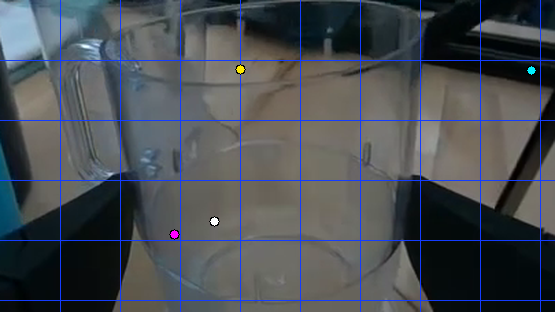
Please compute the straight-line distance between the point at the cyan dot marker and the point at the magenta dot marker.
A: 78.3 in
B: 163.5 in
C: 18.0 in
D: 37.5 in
C
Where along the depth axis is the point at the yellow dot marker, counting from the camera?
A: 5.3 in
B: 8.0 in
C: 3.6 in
A
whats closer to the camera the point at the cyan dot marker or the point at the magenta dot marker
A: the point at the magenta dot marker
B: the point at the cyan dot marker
A
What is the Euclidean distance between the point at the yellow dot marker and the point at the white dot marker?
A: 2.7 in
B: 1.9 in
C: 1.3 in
A
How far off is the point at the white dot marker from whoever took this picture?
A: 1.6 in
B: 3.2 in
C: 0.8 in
B
